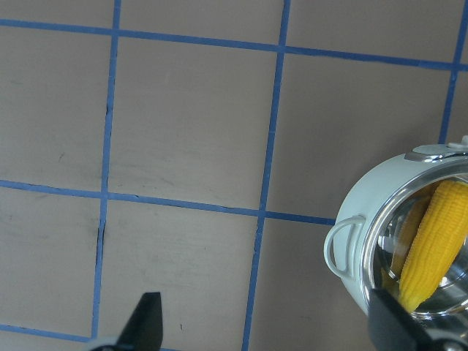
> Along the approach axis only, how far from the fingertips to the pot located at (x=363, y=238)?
20.4 cm
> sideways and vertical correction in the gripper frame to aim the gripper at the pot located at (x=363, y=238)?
12.5 cm right, 3.1 cm down
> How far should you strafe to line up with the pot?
12.5 cm right
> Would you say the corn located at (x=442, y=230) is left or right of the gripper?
Right
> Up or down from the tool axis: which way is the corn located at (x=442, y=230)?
Down
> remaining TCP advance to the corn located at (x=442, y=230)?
23.7 cm
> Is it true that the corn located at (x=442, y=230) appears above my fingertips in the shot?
Yes
